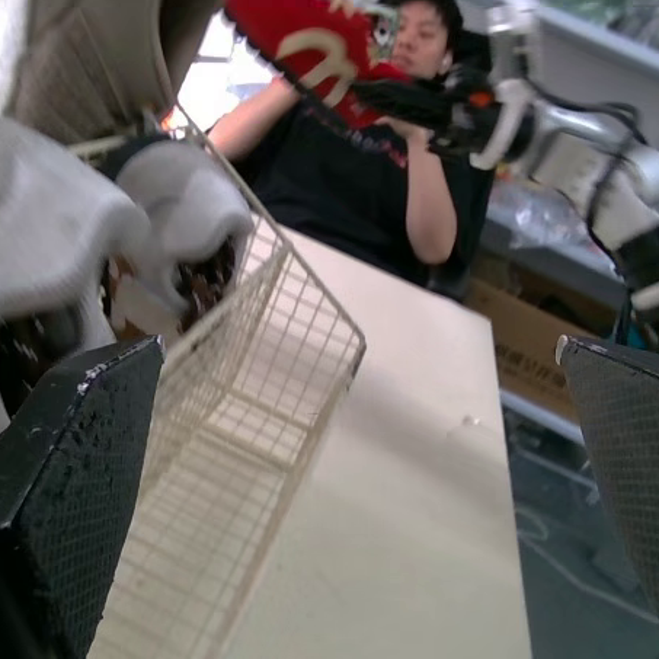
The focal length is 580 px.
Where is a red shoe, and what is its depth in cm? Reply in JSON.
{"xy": [312, 34], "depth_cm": 38.7}
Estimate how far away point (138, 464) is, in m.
0.091
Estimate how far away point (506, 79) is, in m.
0.408
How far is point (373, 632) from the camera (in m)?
0.308
